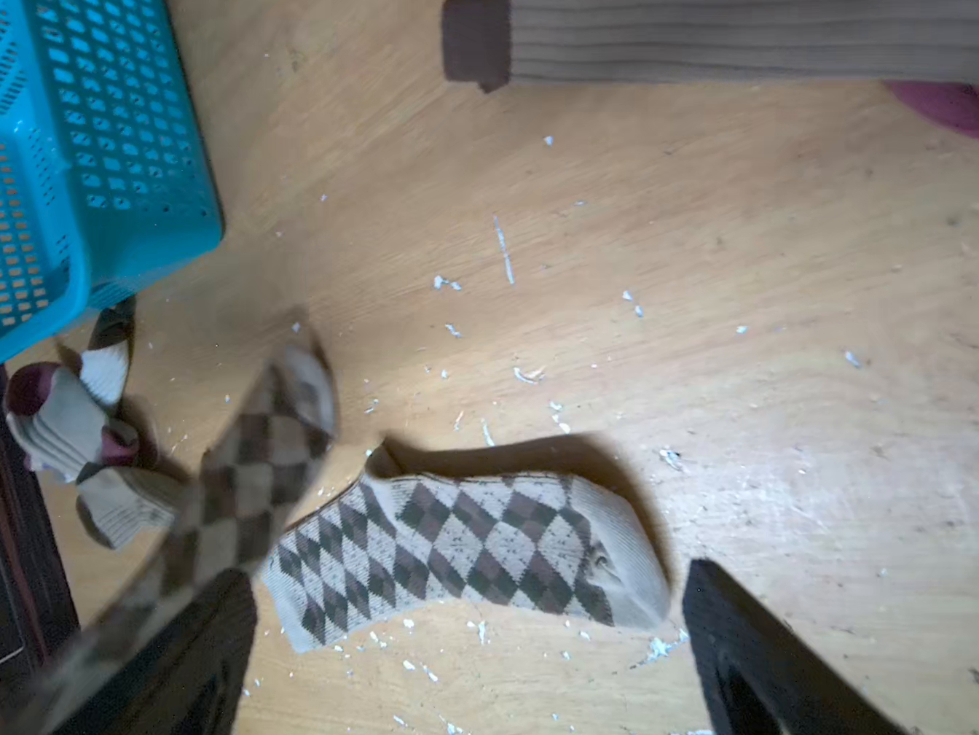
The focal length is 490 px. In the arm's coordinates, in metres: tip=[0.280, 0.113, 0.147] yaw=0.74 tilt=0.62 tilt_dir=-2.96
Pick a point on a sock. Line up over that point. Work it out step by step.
Sock: at (533, 539)
Where the gripper would land: (625, 394)
Error right in the picture ≈ -0.040 m
Error up in the picture ≈ -0.078 m
Picture right, in the arm's axes = (cos(yaw), sin(yaw)) = (cos(0.74), sin(0.74)) = (0.738, 0.674)
Picture up, in the arm's axes = (-sin(yaw), cos(yaw)) = (-0.674, 0.738)
Move = error right * picture right + error up * picture up = -0.040 * (0.738, 0.674) + (-0.078) * (-0.674, 0.738) = (0.023, -0.085) m
New position = tip + move = (0.280, 0.113) + (0.023, -0.085) = (0.303, 0.028) m
Length of the move = sqrt(0.023^2 + (-0.085)^2) = 0.088 m
Lined up before moving (within 0.02 m)? 0.088 >= 0.02, so no
